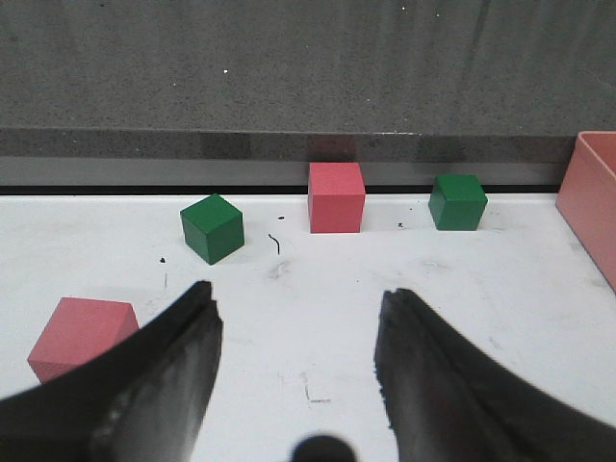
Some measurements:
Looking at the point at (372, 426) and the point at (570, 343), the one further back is the point at (570, 343).
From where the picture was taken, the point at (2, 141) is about 53.2 centimetres away.
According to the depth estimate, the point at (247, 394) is 40.2 centimetres from the camera.
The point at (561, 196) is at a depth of 59.3 centimetres.
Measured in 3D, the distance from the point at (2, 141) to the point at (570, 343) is 63.2 centimetres.
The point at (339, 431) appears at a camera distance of 38.3 centimetres.
